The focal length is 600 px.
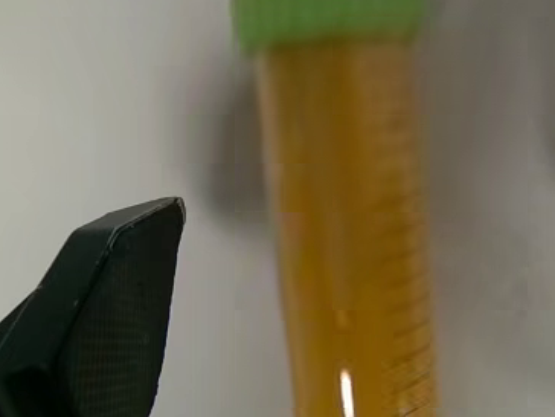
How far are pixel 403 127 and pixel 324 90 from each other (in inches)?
0.60

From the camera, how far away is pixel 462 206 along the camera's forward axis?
116 millimetres

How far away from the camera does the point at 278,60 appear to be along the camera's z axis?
102mm

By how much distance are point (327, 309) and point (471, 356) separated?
34mm

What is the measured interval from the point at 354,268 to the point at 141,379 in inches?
1.52

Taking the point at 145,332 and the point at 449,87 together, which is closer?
the point at 145,332

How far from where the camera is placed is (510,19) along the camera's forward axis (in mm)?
112

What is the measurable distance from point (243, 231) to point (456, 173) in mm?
43

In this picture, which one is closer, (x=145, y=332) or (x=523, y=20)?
(x=145, y=332)

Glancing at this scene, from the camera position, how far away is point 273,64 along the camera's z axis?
0.10 meters

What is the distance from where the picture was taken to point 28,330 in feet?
0.22

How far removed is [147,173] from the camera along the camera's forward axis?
0.407 feet

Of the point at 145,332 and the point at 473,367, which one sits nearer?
the point at 145,332

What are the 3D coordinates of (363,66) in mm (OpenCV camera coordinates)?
(14, -24, 99)

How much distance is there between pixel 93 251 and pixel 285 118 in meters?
0.04

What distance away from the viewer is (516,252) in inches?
4.53

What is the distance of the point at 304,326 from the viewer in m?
0.11

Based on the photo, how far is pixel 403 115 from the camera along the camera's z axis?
10.2 cm

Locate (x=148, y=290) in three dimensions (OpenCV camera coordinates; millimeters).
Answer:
(-18, 12, 88)

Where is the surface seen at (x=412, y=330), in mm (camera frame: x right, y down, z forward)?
(24, 21, 105)
